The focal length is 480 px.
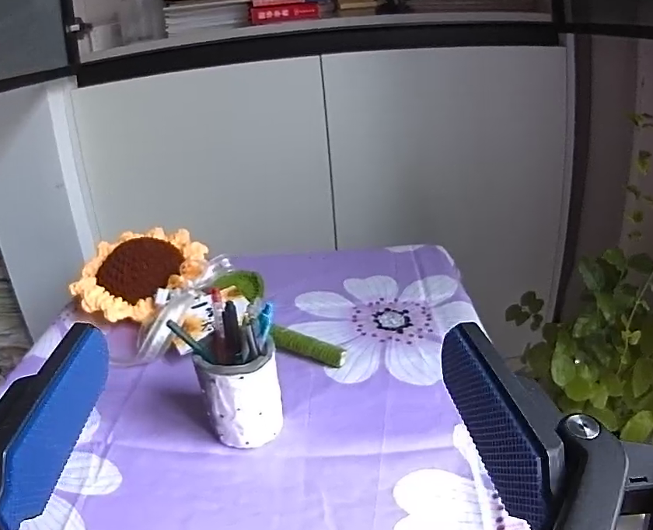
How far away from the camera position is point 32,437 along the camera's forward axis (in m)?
0.072

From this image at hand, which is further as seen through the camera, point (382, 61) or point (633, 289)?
point (382, 61)

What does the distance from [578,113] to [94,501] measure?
3.480 feet

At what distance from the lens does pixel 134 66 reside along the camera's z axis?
84.3 centimetres

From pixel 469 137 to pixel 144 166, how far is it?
0.663 m

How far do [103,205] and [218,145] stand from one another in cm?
29.7

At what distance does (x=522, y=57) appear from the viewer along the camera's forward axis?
2.739 ft

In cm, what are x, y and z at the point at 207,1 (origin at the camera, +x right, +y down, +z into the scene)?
(-23.0, -51.7, 82.3)

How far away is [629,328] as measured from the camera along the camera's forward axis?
1.973 feet

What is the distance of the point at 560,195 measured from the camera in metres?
0.971

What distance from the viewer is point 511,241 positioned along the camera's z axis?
1016mm

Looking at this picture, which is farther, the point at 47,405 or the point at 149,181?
the point at 149,181

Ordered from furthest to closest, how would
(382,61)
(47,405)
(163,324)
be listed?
(382,61)
(163,324)
(47,405)

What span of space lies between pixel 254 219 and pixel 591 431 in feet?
3.042

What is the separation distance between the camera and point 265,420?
41.6cm

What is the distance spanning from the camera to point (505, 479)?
8.5cm

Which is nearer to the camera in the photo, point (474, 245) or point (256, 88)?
point (256, 88)

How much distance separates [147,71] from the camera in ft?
2.781

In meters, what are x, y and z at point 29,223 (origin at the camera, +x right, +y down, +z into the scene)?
(-0.643, -0.073, 0.898)

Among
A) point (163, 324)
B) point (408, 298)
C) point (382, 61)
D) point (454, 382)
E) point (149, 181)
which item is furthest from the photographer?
point (149, 181)

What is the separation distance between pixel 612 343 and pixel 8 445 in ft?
2.504

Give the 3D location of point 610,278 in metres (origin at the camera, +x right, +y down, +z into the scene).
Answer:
(0.426, 0.034, 0.630)

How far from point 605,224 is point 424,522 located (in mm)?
820
